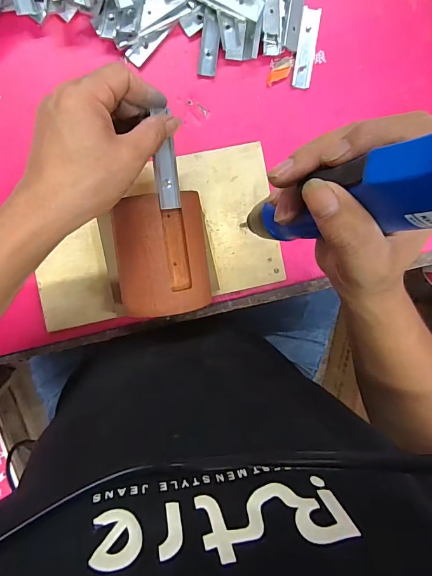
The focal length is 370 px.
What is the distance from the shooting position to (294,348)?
51.2cm

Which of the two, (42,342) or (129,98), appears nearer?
(129,98)

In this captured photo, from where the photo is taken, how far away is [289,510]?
0.194 m

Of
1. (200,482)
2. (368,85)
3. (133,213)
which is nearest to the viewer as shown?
(200,482)

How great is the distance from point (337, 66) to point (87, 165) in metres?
0.304

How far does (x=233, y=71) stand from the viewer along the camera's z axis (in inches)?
14.16

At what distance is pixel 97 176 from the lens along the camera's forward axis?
21.5 cm

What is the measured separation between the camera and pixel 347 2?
1.195ft

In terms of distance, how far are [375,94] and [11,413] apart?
112.7 centimetres

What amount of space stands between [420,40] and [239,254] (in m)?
0.306

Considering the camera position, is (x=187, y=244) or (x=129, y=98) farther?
(x=187, y=244)

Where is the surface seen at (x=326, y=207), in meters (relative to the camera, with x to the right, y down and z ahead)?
(0.052, -0.039, 0.176)

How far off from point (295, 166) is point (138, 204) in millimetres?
133

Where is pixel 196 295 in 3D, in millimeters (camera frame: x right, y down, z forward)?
(-17, 4, 307)

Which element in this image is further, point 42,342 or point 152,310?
point 42,342

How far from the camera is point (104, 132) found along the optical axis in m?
0.217

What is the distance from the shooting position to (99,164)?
0.215 metres

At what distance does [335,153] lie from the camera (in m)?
0.182

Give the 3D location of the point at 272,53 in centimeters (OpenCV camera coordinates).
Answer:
(5.7, -23.8, 35.6)

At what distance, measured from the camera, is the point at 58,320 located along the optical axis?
36.7 cm

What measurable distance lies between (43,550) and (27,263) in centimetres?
14.4

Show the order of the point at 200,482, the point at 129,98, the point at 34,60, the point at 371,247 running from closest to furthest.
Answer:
the point at 371,247, the point at 200,482, the point at 129,98, the point at 34,60

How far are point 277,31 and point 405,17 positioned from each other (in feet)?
0.503
